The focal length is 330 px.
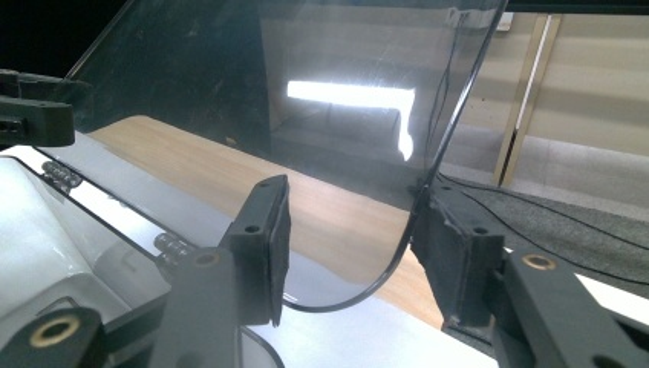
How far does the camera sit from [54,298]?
0.728 feet

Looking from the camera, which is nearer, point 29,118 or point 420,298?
point 29,118

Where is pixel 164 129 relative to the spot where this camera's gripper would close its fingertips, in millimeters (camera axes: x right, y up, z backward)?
(-95, 36, -67)

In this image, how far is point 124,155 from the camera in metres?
0.18

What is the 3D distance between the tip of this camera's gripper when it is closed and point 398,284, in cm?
14.2

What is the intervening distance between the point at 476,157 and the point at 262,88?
4.978 feet

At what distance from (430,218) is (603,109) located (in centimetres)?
126.1

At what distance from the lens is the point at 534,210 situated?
122.9 centimetres

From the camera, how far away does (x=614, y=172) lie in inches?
47.92

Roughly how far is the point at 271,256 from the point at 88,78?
203 mm

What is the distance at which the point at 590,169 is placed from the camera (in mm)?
1249

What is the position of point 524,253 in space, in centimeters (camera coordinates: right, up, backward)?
(4.2, -1.5, -6.9)

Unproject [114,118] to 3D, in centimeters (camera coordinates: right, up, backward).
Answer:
(-12.1, 3.7, -19.0)

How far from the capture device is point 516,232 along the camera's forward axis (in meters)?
1.15

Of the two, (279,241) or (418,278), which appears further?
(418,278)

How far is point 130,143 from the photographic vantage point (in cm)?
18.4

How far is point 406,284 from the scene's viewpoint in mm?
232

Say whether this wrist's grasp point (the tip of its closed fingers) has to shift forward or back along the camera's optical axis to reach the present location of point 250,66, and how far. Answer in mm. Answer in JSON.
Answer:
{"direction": "forward", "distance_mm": 59}

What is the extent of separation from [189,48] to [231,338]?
0.594 feet

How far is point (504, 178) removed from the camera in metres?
1.30

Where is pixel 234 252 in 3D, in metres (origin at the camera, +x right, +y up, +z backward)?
(-0.019, -0.015, -0.072)

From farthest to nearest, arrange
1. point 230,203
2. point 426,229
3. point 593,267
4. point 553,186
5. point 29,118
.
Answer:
point 553,186 > point 593,267 > point 29,118 > point 230,203 > point 426,229

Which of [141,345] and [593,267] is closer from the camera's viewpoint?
[141,345]

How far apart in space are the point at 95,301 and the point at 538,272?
0.25 m

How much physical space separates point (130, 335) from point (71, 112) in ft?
0.57

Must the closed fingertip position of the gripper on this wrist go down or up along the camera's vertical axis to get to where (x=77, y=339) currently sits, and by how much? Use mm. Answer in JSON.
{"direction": "down", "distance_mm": 17}

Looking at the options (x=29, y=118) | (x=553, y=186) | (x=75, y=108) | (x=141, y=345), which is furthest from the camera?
(x=553, y=186)
